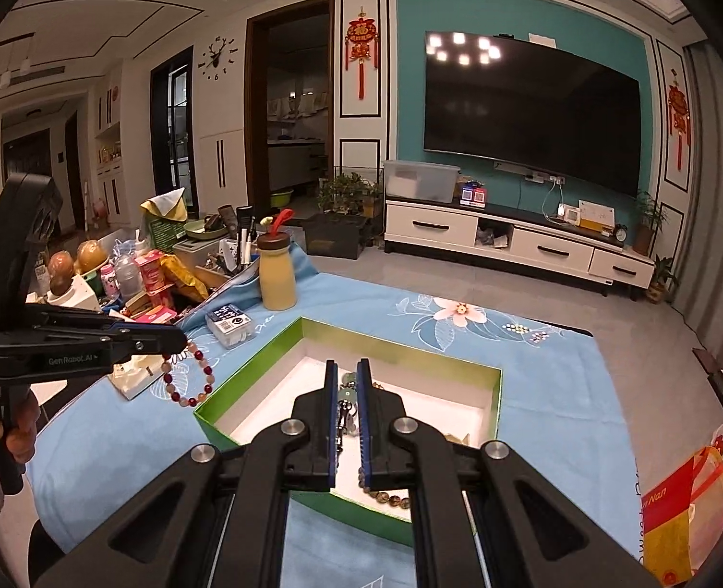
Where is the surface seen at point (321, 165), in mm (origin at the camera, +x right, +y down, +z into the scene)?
(-536, -1762, 3748)

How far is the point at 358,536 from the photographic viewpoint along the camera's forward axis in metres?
0.20

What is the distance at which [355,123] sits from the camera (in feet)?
6.39

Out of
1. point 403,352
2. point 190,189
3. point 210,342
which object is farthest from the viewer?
point 190,189

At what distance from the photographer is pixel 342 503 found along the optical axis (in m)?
0.18

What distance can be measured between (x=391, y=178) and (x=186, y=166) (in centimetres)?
283.8

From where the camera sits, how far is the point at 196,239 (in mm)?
625

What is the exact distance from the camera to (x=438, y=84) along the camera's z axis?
5.247 ft

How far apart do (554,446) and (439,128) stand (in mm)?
1997

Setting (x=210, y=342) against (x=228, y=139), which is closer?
(x=210, y=342)

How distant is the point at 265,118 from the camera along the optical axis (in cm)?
238.4

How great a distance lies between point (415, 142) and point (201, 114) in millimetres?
2198

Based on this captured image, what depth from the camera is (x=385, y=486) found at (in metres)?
0.07

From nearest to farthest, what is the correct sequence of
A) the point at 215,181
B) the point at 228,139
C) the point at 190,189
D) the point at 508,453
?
the point at 508,453 < the point at 228,139 < the point at 215,181 < the point at 190,189

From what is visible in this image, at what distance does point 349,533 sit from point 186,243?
2.213 feet

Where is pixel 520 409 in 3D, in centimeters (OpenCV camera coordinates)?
(21.9, 15.6, 34.0)

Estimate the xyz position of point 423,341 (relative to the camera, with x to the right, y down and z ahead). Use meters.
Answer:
(0.103, 0.079, 0.479)

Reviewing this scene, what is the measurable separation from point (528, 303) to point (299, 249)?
1.38m

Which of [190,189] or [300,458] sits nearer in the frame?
[300,458]

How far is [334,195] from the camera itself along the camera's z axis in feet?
6.65

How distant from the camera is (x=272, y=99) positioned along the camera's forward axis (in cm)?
337.7

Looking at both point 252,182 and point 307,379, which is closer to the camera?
point 307,379

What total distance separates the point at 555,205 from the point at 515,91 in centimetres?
84.1
